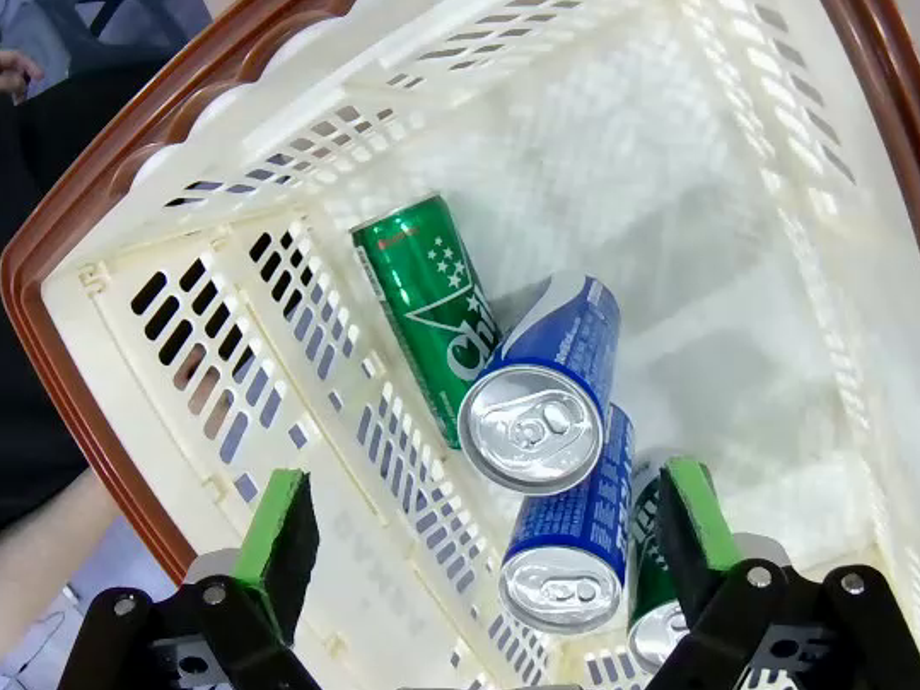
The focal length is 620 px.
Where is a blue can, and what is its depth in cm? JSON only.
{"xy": [562, 574], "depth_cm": 23.2}
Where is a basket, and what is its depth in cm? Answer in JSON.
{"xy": [661, 91], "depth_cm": 28.8}
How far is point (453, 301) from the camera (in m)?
0.300
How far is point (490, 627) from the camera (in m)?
0.335
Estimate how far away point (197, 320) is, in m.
0.240
